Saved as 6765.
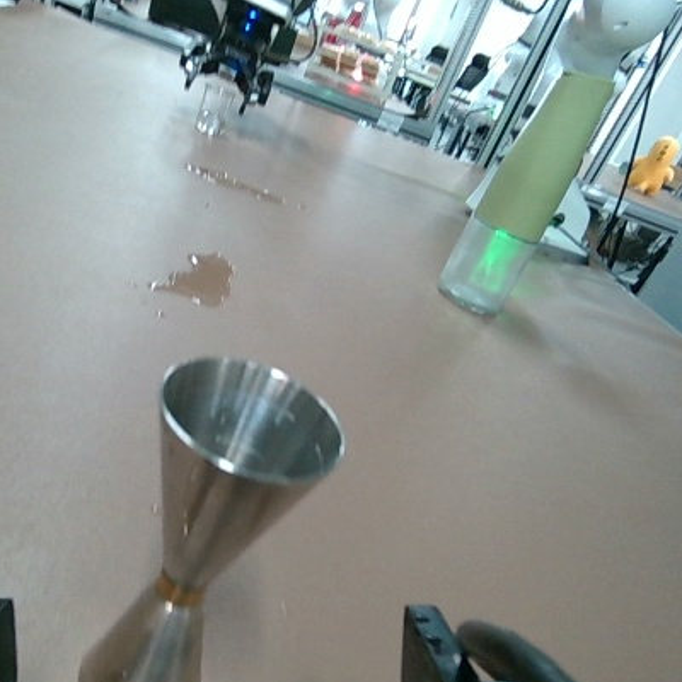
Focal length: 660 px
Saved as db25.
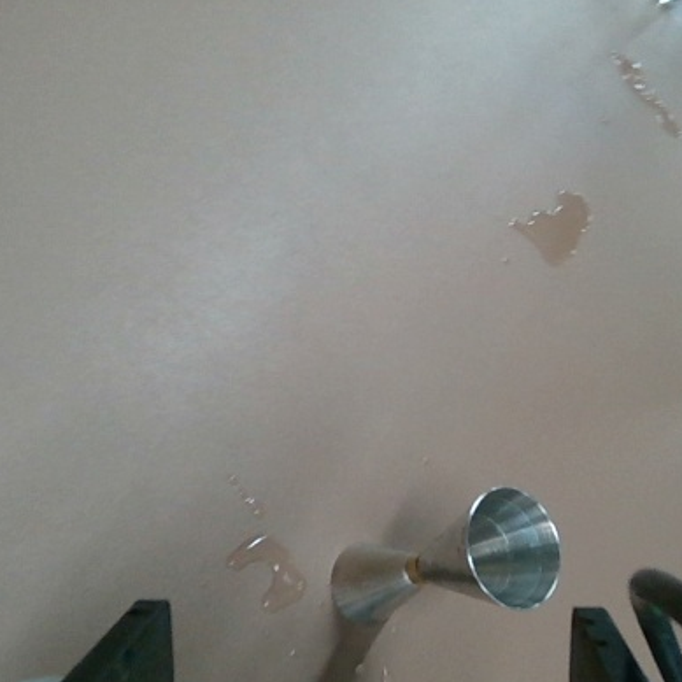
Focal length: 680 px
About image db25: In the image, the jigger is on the right.
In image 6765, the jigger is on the left.
